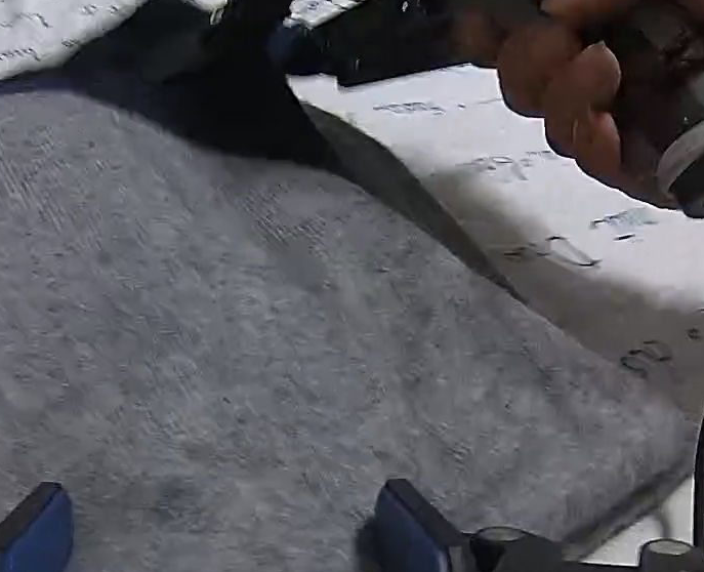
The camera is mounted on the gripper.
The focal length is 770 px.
What's the spatial distance between point <408, 438> and point <592, 140> in metres? No need to be exact. Use a full sentence. -> A straight line from point <408, 438> to point <592, 140> would be 0.11m long.
Point <408, 438> and point <592, 140>: which is further from the camera? Use a full sentence. -> Of point <408, 438> and point <592, 140>, the one with the larger depth is point <592, 140>.
From the camera's point of view, is point <565, 48> more than 0.1m away? -> yep
I'd like the distance from the camera to point <236, 416>. (in metres) No need to be exact. Use a full sentence. -> The camera is separated from point <236, 416> by 0.17m.
How far from the camera would you say point <582, 35> is in metres? No need to be exact. Use a full sentence. -> The estimated depth of point <582, 35> from the camera is 0.21m.
